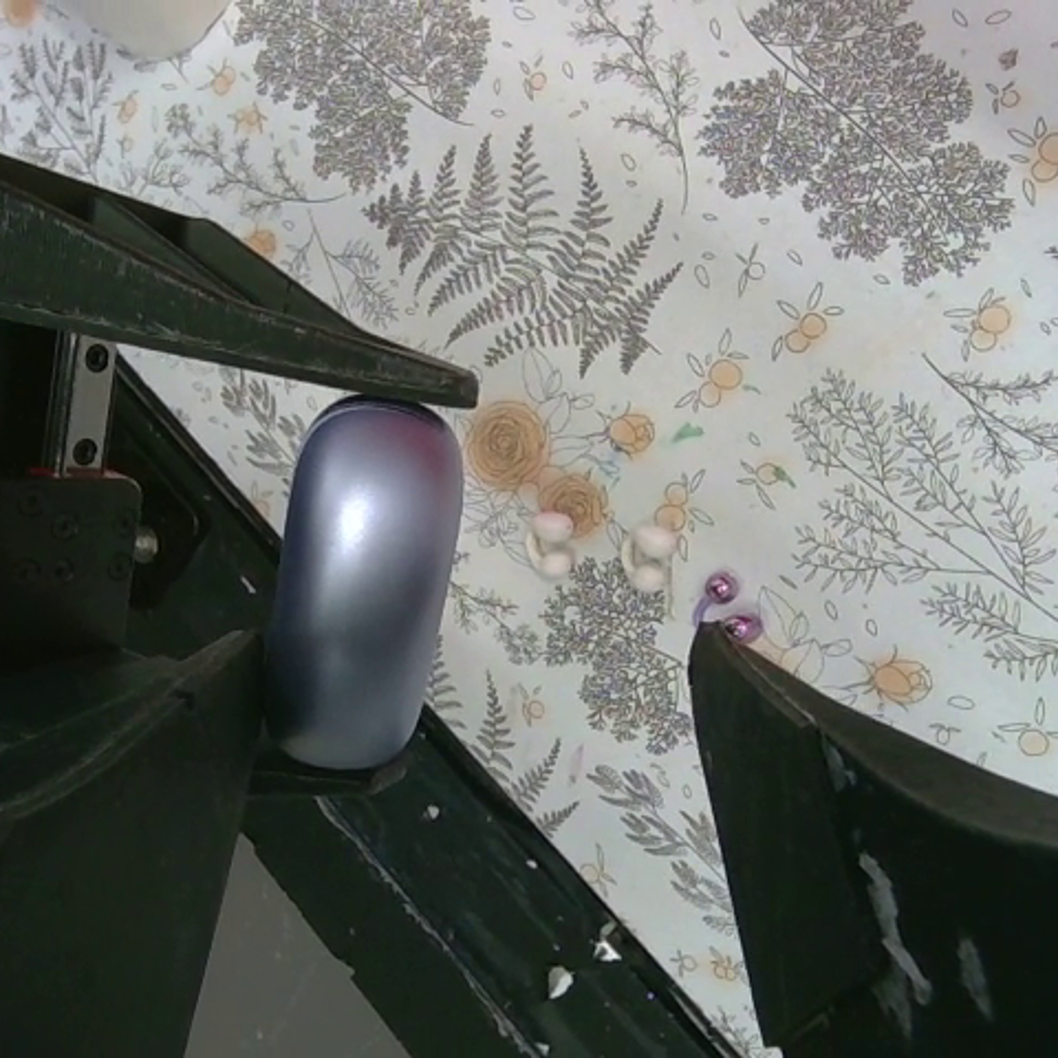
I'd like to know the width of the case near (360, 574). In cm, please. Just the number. 2.8
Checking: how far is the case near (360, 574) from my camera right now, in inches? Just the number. 5.4
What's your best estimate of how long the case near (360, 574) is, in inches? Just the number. 2.4
